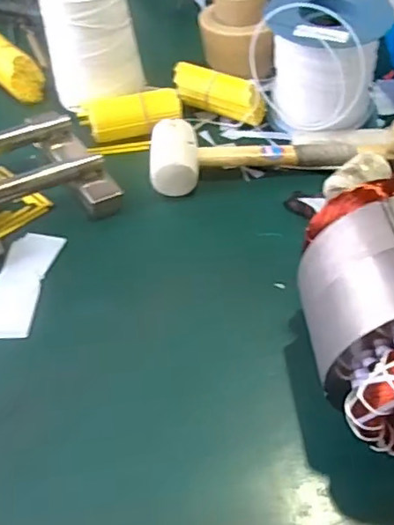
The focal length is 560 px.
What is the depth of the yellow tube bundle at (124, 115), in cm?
71.9
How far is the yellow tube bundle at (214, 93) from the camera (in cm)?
74.7
